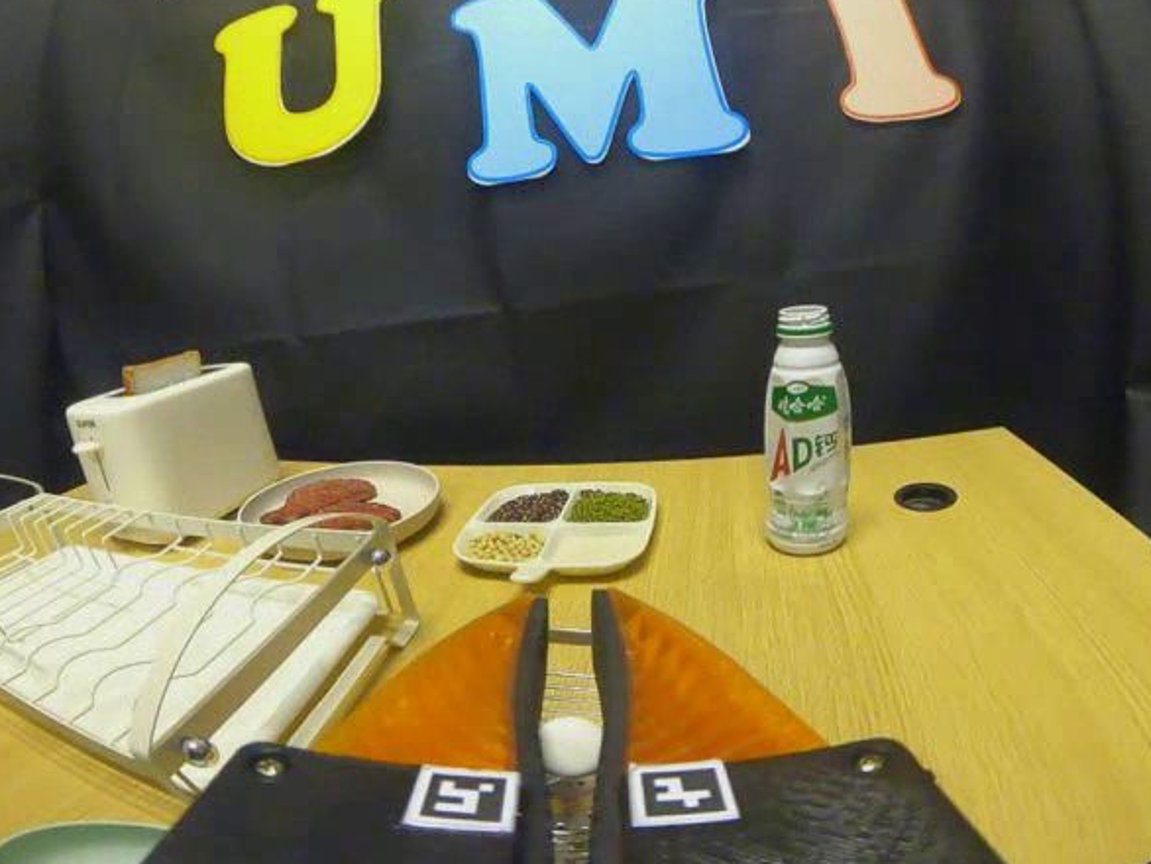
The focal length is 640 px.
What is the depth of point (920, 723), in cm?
22.0
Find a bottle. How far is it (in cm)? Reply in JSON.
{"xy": [808, 383], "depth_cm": 39.4}
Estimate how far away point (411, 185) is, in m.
0.74
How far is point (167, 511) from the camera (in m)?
0.49
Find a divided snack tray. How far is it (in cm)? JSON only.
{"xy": [590, 546], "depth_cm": 45.5}
